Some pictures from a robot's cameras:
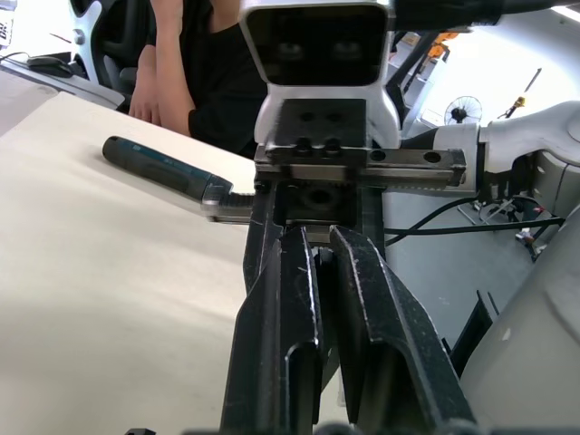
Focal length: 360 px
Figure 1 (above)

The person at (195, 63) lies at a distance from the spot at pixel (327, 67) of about 82.0 centimetres.
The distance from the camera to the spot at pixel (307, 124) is 13.5 centimetres.
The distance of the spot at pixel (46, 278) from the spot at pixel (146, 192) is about 17.9 centimetres.
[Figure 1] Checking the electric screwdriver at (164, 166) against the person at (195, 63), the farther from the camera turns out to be the person.
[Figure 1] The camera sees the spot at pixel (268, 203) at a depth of 13.9 centimetres.
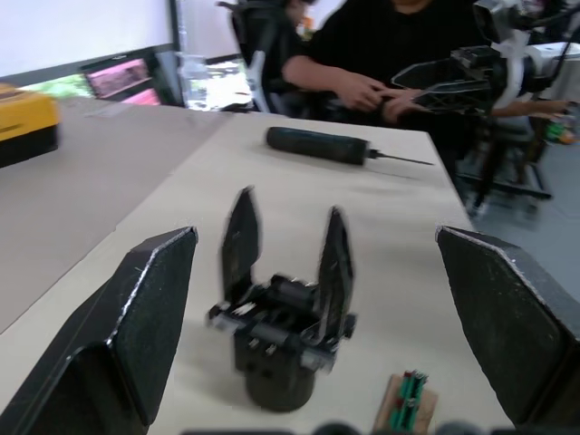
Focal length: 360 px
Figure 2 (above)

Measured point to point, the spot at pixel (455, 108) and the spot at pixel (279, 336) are 31.6 centimetres apart.
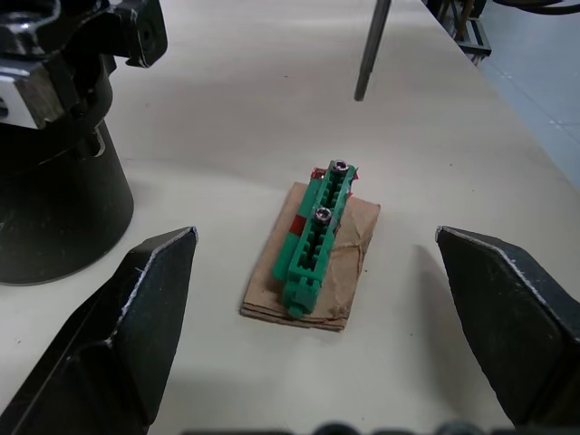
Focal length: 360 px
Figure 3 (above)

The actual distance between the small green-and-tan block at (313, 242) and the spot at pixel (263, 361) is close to 3.2 centimetres.
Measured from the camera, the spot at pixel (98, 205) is 9.5 centimetres away.
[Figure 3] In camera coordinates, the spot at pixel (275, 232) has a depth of 10.8 centimetres.
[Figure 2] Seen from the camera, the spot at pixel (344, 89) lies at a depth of 86.3 centimetres.
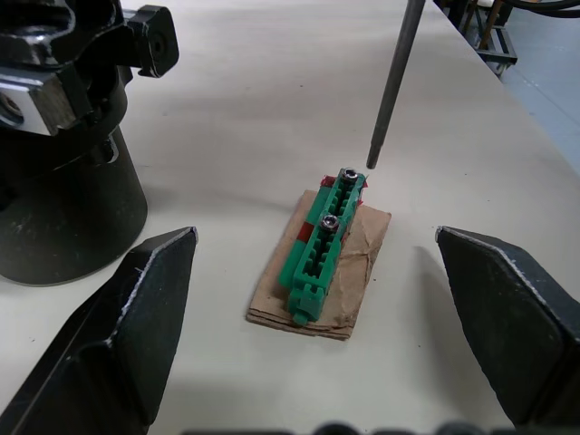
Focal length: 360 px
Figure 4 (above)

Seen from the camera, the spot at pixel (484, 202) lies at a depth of 12.5 centimetres.
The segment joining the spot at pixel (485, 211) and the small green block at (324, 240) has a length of 6.4 centimetres.
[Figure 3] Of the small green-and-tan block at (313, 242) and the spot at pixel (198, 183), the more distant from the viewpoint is the spot at pixel (198, 183).
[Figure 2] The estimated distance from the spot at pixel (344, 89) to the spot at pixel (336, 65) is 9.9 centimetres.
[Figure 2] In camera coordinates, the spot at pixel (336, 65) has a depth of 91.5 centimetres.
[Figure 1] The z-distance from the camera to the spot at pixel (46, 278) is 27.8 centimetres.
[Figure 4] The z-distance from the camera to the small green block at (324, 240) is 9.6 centimetres.
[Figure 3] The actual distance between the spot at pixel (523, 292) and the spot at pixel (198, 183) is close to 9.7 centimetres.
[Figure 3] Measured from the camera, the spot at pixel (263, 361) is 8.3 centimetres away.
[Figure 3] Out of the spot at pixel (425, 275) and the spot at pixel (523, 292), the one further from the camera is the spot at pixel (425, 275).
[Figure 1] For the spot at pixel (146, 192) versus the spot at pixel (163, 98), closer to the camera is the spot at pixel (146, 192).
